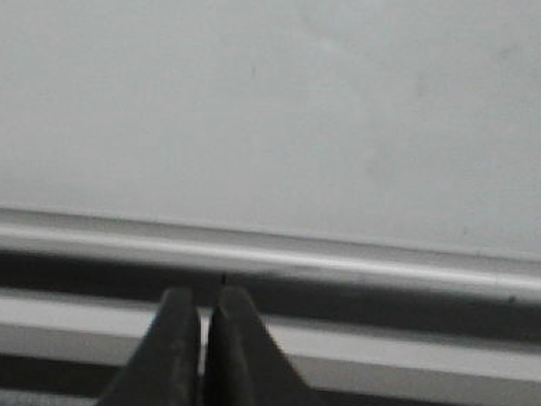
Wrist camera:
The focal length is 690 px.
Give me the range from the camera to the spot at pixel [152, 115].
From the viewpoint of this photo, the spot at pixel [152, 115] is 25.5 centimetres away.
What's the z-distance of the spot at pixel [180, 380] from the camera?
From the viewpoint of this photo, the spot at pixel [180, 380] is 8.4 centimetres away.
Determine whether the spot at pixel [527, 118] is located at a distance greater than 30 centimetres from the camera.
no
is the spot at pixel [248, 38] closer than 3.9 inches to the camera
no
